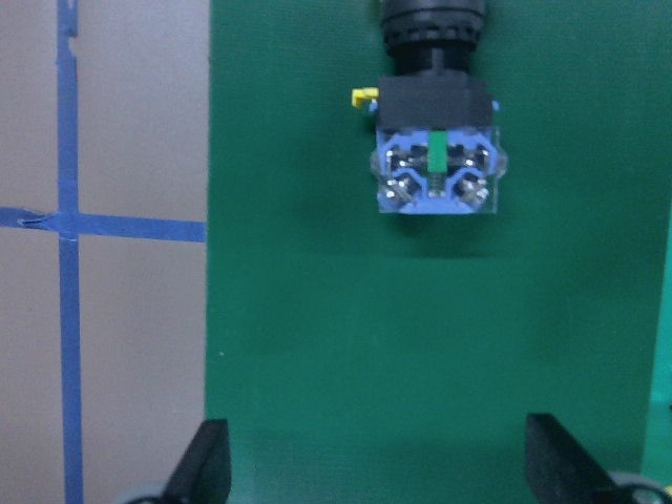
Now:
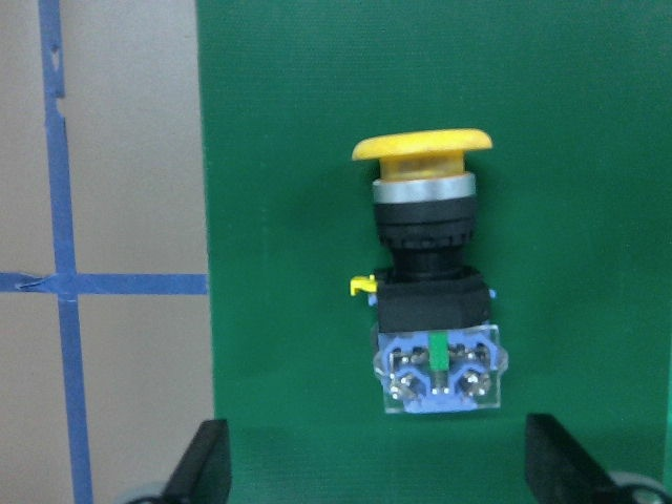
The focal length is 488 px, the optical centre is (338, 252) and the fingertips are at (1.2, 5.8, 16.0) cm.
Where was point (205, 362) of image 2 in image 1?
[201, 320]
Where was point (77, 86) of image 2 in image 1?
[90, 26]
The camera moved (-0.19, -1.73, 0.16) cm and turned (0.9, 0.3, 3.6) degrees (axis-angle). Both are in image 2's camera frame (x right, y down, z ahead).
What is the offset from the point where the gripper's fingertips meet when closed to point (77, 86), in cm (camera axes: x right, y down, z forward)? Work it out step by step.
Same point in image 1: (90, 26)
Lens distortion: small
Without the rotation = (90, 26) rotated by (-0.9, -0.3, -3.6) degrees = (75, 51)
Shift in y = 51 - 86 = -35 px
Pixels from centre = 51 - 252 = -201 px
Depth = (focal length * move down - pixels from centre * move ahead) / shift = (488 * (-1.73) - (-201) * 0.16) / (-35) = (-844.24 - (-32.16)) / (-35) = -812.08 / (-35) = 23.2 cm
Right of the camera = (x - centre x) * depth / focal length = (77 - 338) * 23.2 / 488 = -12.4 cm
Down from the camera = (y - centre y) * depth / focal length = (86 - 252) * 23.2 / 488 = -7.9 cm
Offset = (right, down, depth) - fingertips = (-12.4, -7.9, 23.2) - (1.2, 5.8, 16.0) = (-13.6, -13.7, 7.2) cm
Between the fingers? no
